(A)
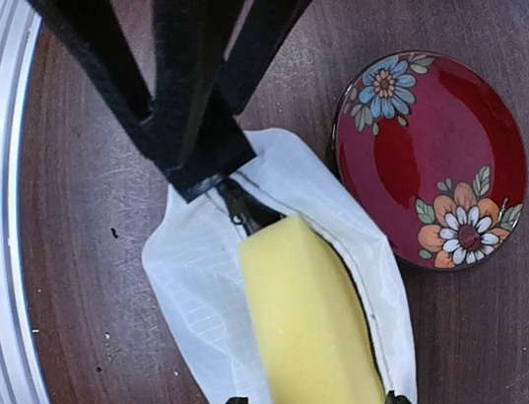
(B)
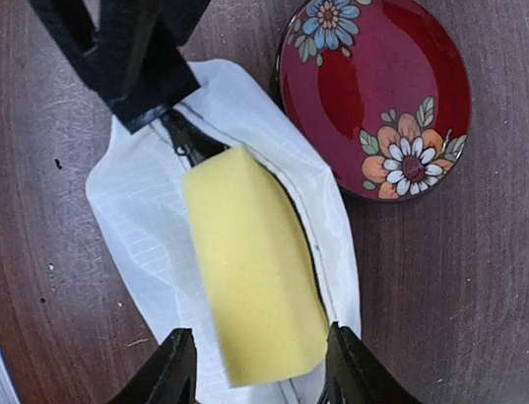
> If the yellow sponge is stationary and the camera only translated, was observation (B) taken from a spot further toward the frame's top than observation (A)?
no
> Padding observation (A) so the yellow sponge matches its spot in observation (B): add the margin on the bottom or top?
bottom
